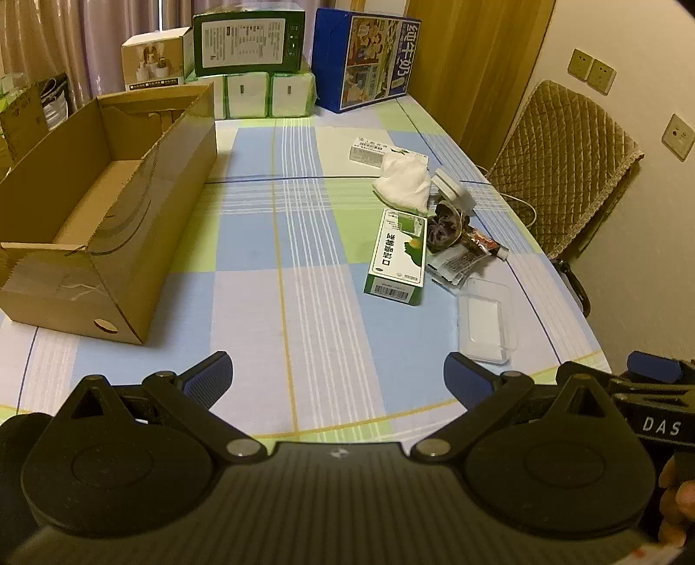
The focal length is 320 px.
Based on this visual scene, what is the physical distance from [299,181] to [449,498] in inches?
18.06

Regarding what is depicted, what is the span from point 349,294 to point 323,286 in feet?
0.09

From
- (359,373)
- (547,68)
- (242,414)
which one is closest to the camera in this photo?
(242,414)

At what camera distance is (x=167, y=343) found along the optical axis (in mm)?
269

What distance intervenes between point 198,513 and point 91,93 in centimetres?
191.1

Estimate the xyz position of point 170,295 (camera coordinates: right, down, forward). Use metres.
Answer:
(-0.175, 0.021, 0.304)

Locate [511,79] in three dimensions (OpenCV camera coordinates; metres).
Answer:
(0.580, -0.659, 0.830)

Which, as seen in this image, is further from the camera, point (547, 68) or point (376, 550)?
point (547, 68)

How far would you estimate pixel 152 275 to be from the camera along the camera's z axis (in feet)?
0.92

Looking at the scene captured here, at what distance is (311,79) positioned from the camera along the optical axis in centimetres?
53.9

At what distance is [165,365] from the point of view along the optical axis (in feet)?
0.84

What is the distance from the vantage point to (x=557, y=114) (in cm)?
70.9

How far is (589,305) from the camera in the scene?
1.823ft

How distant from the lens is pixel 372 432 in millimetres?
247

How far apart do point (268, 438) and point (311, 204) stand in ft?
0.99

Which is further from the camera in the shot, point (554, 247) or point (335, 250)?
point (554, 247)

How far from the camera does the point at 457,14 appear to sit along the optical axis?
63.4cm

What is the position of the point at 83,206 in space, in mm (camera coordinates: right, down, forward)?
(-385, -103, 366)

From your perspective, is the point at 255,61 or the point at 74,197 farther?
the point at 255,61

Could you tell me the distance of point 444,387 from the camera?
28.0cm

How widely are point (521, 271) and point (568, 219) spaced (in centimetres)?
53.5

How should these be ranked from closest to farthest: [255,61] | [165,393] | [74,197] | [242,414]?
[165,393], [242,414], [74,197], [255,61]

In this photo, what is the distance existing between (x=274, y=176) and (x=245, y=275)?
195 mm
